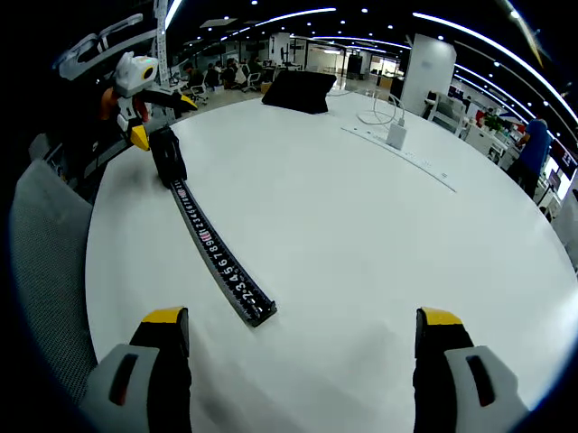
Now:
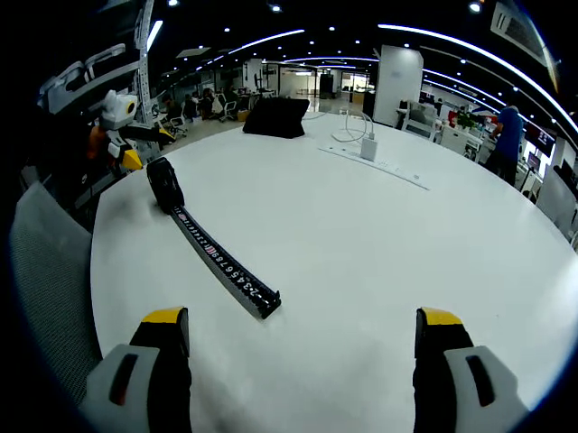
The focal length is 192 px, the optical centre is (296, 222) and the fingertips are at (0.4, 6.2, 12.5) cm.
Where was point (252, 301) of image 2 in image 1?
[244, 306]
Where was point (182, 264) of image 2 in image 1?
[175, 249]
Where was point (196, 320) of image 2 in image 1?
[195, 317]
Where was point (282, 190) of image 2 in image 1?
[296, 171]
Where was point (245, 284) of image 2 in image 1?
[238, 284]
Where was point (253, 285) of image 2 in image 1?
[247, 286]
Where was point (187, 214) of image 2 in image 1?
[187, 190]
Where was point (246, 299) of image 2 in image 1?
[237, 304]
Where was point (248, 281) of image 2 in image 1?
[242, 281]
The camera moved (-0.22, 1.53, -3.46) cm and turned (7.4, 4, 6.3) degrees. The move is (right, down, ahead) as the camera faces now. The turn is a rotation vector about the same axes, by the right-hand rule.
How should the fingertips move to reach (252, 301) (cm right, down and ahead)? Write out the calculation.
Same point in image 1: (244, 306)
Lens distortion: small
Corrected for the turn = (244, 306) rotated by (-7.4, -4, -6.3) degrees = (237, 346)
Disparity in y = 346 − 301 = 45 px
Pixels from centre = 346 − 222 = 124 px
Depth = (focal length × move down − pixels from centre × move ahead) / disparity = (192 × 1.53 − 124 × (-3.46)) / 45 = (293.76 − (-429.04)) / 45 = 722.8 / 45 = 16.1 cm
Right of the camera ≈ -4.0 cm
Down from the camera ≈ 7.2 cm
Offset = (right, down, depth) − fingertips = (-4.0, 7.2, 16.1) − (0.4, 6.2, 12.5) = (-4.4, 1.0, 3.6) cm
If I closed now, would that point be between the fingertips? no
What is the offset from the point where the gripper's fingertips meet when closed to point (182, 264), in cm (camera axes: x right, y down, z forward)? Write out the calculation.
Same point in image 1: (175, 249)
Lens distortion: large, but it mostly cancels out here
Corrected for the turn = (175, 249) rotated by (-7.4, -4, -6.3) degrees = (156, 292)
Disparity in y = 292 − 264 = 28 px
Pixels from centre = 292 − 222 = 70 px
Depth = (focal length × move down − pixels from centre × move ahead) / disparity = (192 × 1.53 − 70 × (-3.46)) / 28 = (293.76 − (-242.2)) / 28 = 535.96 / 28 = 19.1 cm
Right of the camera ≈ -13.1 cm
Down from the camera ≈ 4.9 cm
Offset = (right, down, depth) − fingertips = (-13.1, 4.9, 19.1) − (0.4, 6.2, 12.5) = (-13.5, -1.3, 6.6) cm
If I closed now, would that point be between the fingertips? no
